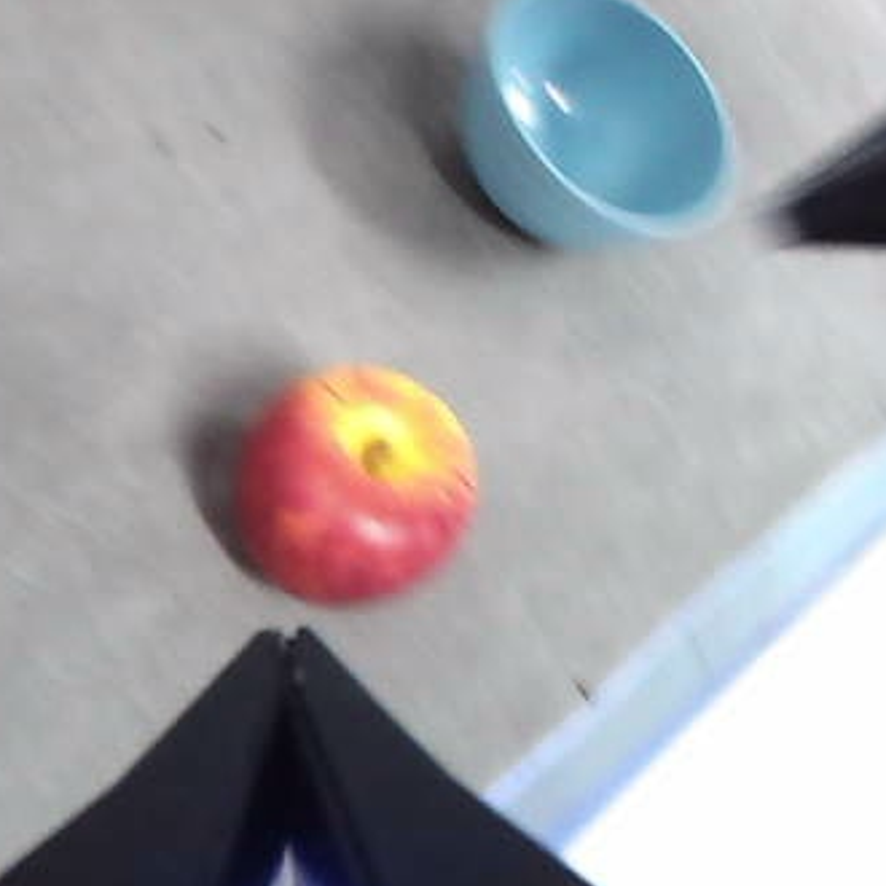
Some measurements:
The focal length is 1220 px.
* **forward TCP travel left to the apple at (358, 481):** 23.7 centimetres
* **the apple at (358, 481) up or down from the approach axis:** down
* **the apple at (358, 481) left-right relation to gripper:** right
